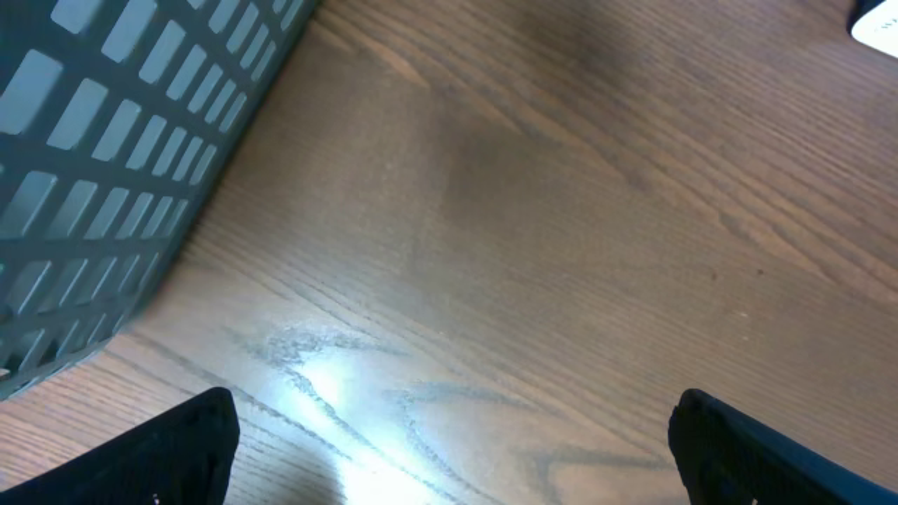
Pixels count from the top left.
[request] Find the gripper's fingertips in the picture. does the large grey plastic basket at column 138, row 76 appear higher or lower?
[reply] Higher.
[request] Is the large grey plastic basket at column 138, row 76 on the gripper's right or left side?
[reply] Left.
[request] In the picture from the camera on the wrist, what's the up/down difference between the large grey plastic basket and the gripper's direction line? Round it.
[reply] Up: 6 cm.
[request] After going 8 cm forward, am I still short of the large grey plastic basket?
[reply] Yes.
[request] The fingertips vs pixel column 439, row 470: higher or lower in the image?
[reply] Higher.
